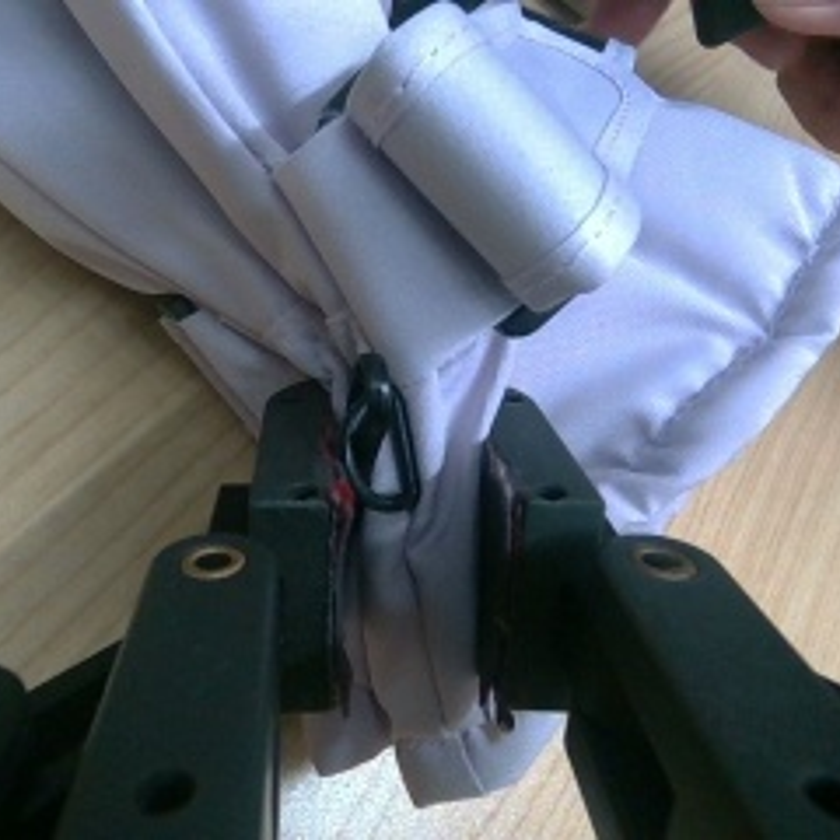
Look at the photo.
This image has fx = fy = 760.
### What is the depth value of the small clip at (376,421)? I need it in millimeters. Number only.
86

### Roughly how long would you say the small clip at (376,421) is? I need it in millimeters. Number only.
17

